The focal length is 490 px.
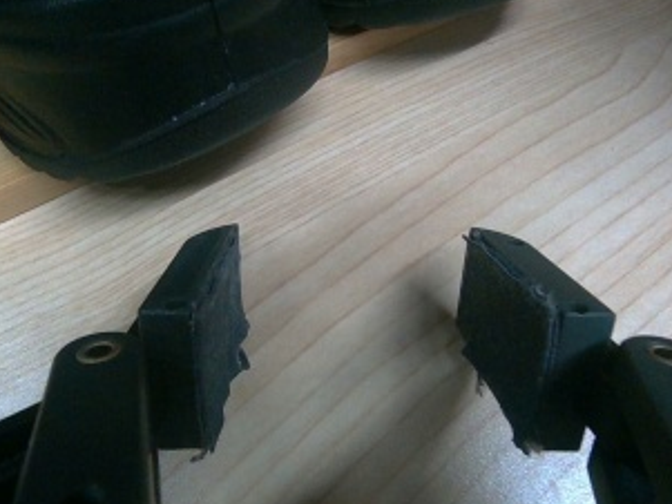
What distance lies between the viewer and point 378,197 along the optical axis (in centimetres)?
12.6

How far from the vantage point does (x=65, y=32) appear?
76 millimetres

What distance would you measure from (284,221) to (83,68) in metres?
0.06

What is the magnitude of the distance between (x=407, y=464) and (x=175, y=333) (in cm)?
5.5

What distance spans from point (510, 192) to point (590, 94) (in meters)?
0.05

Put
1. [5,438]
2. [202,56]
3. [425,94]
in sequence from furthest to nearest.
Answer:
1. [425,94]
2. [202,56]
3. [5,438]

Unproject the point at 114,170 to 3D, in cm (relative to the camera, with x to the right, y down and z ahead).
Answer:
(-4.5, -1.7, 9.6)

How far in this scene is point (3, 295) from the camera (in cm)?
10.6

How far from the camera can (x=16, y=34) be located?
76 millimetres

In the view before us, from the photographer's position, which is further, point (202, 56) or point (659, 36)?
point (659, 36)

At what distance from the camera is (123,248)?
4.50 inches

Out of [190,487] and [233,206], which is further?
[233,206]

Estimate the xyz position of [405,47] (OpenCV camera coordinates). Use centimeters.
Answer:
(2.2, -6.5, 15.6)

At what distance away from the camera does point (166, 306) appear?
0.220ft

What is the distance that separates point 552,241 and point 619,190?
27mm

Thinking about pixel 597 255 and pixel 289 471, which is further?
pixel 597 255

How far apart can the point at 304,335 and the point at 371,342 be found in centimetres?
1.5

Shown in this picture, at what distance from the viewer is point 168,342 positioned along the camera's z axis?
67 mm

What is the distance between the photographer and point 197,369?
6.9 cm

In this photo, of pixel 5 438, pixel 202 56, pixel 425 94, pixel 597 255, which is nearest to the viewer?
pixel 5 438

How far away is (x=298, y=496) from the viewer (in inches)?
3.57

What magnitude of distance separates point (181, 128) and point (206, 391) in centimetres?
5.1

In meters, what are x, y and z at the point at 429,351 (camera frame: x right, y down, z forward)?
(0.020, 0.022, 0.107)
